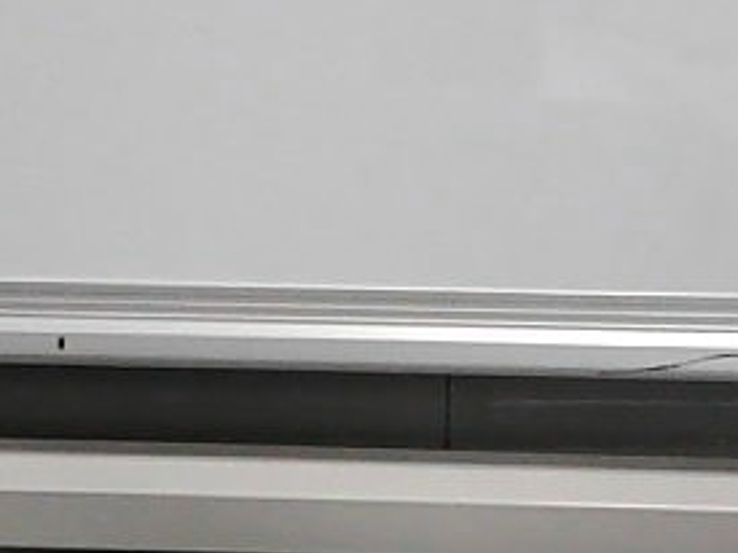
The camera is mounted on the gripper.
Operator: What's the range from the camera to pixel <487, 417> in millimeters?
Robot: From where the picture was taken, pixel <487, 417> is about 302 mm away.
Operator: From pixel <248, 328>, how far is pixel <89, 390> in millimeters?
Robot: The distance separating pixel <248, 328> and pixel <89, 390> is roughly 46 mm.
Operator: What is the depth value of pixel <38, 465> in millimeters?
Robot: Along the camera's viewing axis, pixel <38, 465> is 313 mm out.
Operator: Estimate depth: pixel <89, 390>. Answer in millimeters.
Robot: Pixel <89, 390> lies at roughly 304 mm from the camera.
